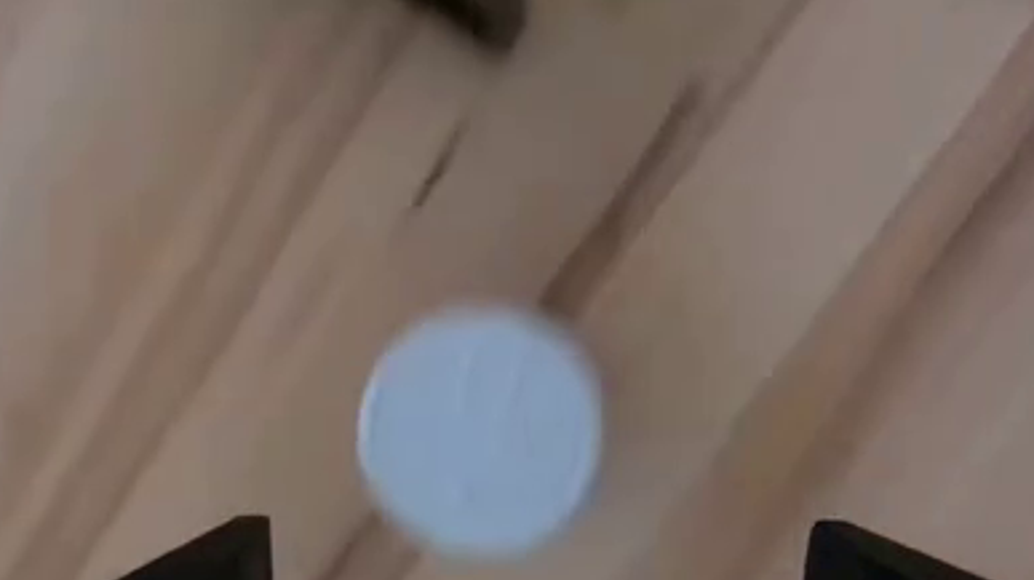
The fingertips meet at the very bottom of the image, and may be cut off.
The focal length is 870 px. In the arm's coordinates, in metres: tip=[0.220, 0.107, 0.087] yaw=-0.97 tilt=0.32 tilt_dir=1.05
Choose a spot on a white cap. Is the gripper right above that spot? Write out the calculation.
White cap: at (482, 407)
Going straight down, the gripper lands at: (567, 535)
Offset right in the picture ~ -0.014 m
Offset up in the picture ~ 0.019 m
Picture right, in the arm's axes = (cos(yaw), sin(yaw)) = (cos(-0.97), sin(-0.97)) = (0.565, -0.825)
Picture up, in the arm's axes = (-sin(yaw), cos(yaw)) = (0.825, 0.565)
Move = offset right * picture right + offset up * picture up = -0.014 * (0.565, -0.825) + 0.019 * (0.825, 0.565) = (0.008, 0.022) m
New position = tip + move = (0.220, 0.107) + (0.008, 0.022) = (0.228, 0.129) m
Distance to move = sqrt(0.008**2 + 0.022**2) = 0.023 m
Lined up (within 0.02 m)? 0.023 >= 0.02, so no
